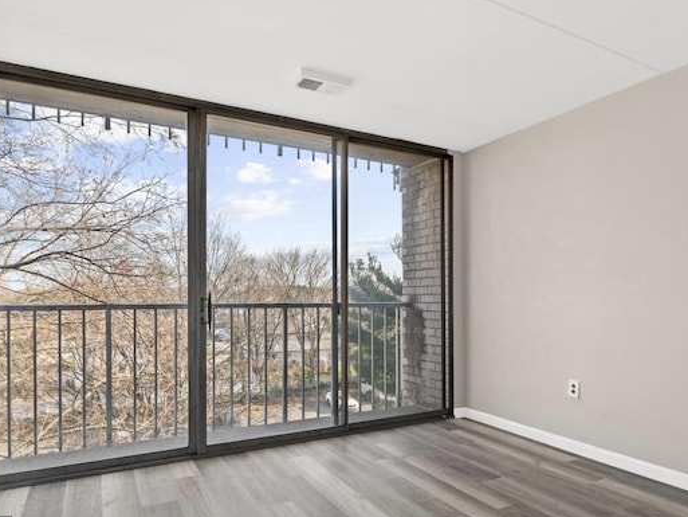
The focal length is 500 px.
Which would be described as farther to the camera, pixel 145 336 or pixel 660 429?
pixel 145 336

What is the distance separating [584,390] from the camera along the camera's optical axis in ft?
10.4

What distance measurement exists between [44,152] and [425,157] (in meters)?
2.80

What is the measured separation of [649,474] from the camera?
9.09 feet

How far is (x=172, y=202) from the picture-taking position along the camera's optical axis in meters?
3.22

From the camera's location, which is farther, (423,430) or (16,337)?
(423,430)

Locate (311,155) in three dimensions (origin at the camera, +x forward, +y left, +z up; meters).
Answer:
(3.80, 0.25, 0.79)

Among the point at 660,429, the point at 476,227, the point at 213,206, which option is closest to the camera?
the point at 660,429

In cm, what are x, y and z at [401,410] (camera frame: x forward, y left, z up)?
(408, -48, -125)

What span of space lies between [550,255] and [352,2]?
2214 mm

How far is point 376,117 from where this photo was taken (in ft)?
11.5

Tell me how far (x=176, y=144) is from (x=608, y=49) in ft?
8.41

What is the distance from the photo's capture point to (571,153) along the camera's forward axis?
3.31 metres

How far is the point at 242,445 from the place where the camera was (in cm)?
329

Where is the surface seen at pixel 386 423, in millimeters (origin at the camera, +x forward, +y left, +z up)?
(3855, -335, -1286)

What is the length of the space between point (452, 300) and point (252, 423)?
1902 mm

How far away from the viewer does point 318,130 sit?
367 cm

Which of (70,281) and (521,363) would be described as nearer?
(70,281)

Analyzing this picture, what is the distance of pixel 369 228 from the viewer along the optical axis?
3944 millimetres

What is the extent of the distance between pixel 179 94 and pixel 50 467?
2.30 metres

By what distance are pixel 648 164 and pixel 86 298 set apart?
347cm

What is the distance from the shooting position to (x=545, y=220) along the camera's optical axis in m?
3.49

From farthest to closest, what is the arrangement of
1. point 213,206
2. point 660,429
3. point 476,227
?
point 476,227 > point 213,206 > point 660,429
